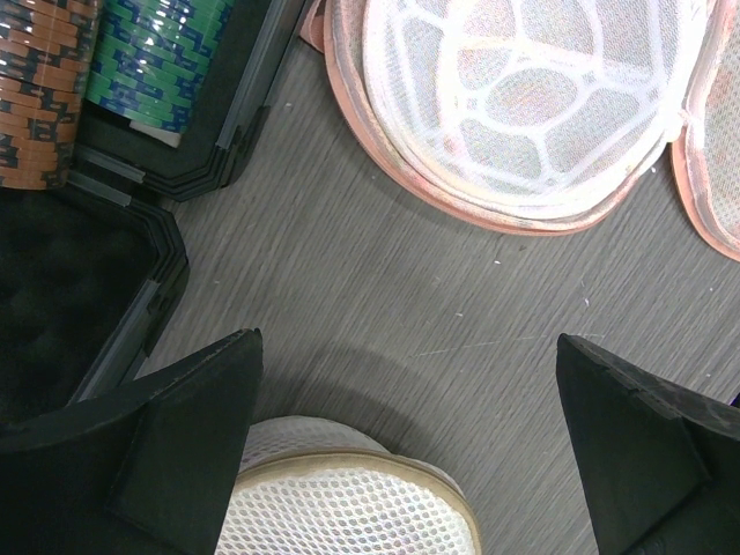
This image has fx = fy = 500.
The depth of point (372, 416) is 0.283 m.
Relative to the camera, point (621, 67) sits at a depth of 0.225 m.
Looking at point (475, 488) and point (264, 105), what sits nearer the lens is point (264, 105).
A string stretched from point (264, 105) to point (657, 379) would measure 0.193 m.
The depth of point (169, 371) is 0.111 m.
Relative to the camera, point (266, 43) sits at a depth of 0.190 m.
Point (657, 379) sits 0.098 m from the camera.
